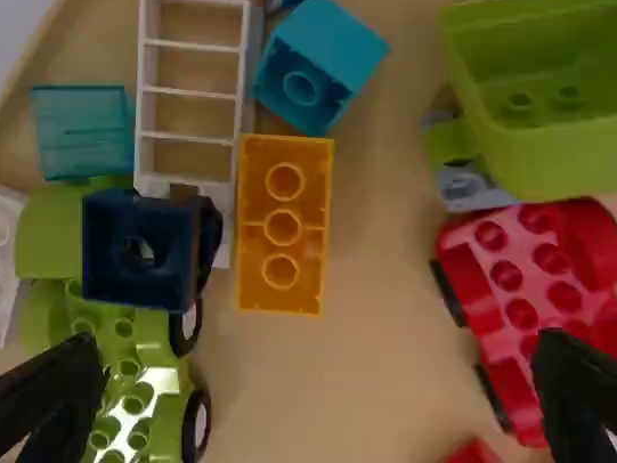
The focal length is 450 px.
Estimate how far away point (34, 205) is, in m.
0.163
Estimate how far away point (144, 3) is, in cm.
15.5
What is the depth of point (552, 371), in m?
0.087
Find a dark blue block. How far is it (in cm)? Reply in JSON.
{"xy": [136, 286], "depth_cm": 14.0}
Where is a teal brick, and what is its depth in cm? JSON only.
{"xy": [334, 41], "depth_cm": 14.5}
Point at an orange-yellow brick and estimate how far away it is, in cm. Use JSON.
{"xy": [283, 279], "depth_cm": 16.1}
